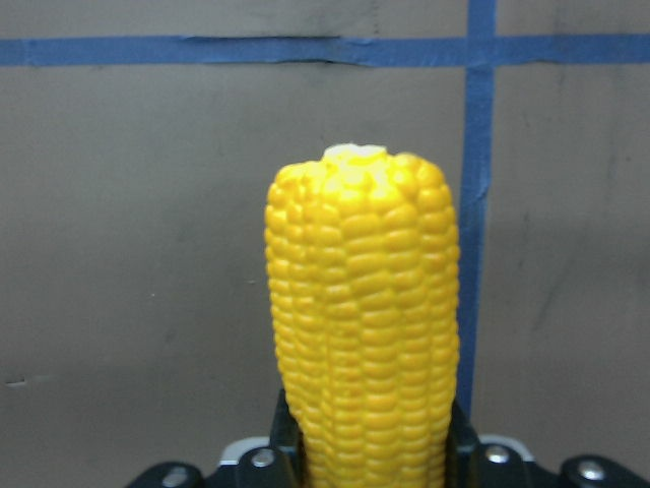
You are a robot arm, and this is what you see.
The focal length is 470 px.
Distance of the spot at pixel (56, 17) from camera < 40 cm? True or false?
true
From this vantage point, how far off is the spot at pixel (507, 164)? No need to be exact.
around 18 cm
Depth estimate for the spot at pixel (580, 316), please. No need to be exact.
around 18 cm
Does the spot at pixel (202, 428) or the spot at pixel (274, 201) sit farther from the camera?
the spot at pixel (202, 428)
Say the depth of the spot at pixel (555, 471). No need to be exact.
around 19 cm
